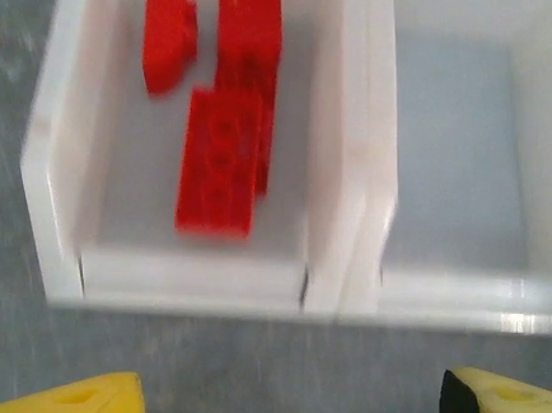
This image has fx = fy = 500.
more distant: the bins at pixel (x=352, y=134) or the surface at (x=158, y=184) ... the surface at (x=158, y=184)
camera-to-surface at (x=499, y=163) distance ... 27.8 centimeters
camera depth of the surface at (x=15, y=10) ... 27.0 centimeters
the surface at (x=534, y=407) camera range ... 7.3 centimeters
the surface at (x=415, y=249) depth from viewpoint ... 25.8 centimeters
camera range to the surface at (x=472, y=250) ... 26.2 centimeters
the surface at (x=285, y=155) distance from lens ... 26.2 centimeters
